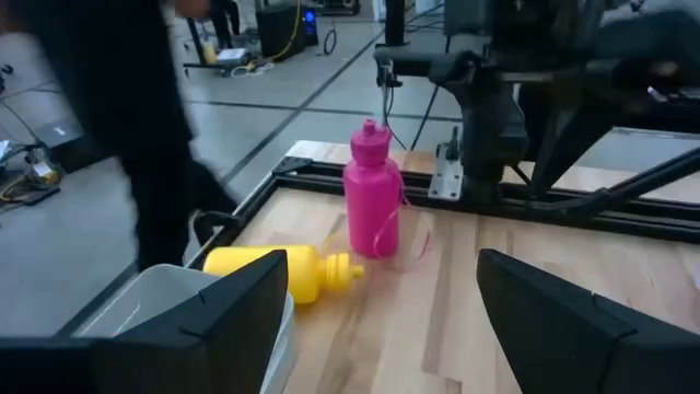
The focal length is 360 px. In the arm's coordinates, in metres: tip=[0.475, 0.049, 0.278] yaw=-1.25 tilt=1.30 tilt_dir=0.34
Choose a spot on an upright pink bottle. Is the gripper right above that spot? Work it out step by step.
Upright pink bottle: at (372, 190)
Going straight down, the gripper lands: below the image
Offset right in the image ≈ 0.001 m
Offset up in the image ≈ 0.283 m
Image right, in the arm's axes = (cos(yaw), sin(yaw)) = (cos(-1.25), sin(-1.25)) = (0.315, -0.949)
Image up, in the arm's axes = (-sin(yaw), cos(yaw)) = (0.949, 0.315)
Move = offset right × image right + offset up × image up = 0.001 × (0.315, -0.949) + 0.283 × (0.949, 0.315) = (0.269, 0.088) m
Goal = tip + move = (0.475, 0.049) + (0.269, 0.088) = (0.744, 0.137) m
Length of the move = √(0.269² + 0.088²) = 0.283 m
Lined up (within 0.02 m)? 0.283 ≥ 0.02, so no
